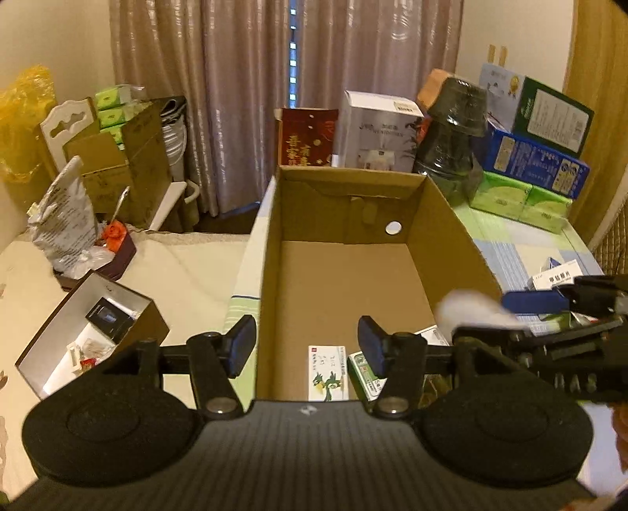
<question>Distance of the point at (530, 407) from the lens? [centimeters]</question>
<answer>About 4.7cm</answer>
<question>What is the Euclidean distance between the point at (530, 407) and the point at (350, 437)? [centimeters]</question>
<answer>About 4.4cm</answer>
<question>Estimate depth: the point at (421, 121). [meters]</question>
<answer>About 0.461m</answer>
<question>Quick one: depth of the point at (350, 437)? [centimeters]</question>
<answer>About 5.1cm</answer>
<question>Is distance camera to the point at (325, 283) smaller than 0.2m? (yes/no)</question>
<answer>No</answer>
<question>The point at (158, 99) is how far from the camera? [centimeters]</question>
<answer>About 121.8cm</answer>
